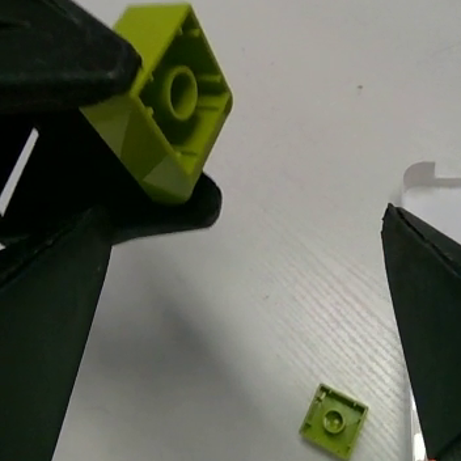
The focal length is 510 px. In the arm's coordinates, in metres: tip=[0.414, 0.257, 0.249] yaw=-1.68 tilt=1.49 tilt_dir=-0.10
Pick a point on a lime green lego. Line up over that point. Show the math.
Lime green lego: pixel (176, 68)
Spot straight below the gripper: (315, 383)
Gap right in the picture ≈ -0.010 m
Gap up in the picture ≈ 0.020 m
Picture right, in the arm's axes = (cos(yaw), sin(yaw)) = (cos(-1.68), sin(-1.68)) = (-0.109, -0.994)
Picture up, in the arm's axes = (-sin(yaw), cos(yaw)) = (0.994, -0.109)
Move = gap right × picture right + gap up × picture up = -0.010 × (-0.109, -0.994) + 0.020 × (0.994, -0.109) = (0.021, 0.008) m
New position = tip + move = (0.414, 0.257) + (0.021, 0.008) = (0.435, 0.265) m
Length of the move = √(0.021² + 0.008²) = 0.022 m
Lined up to begin with (within 0.02 m)? 0.022 ≥ 0.02, so no
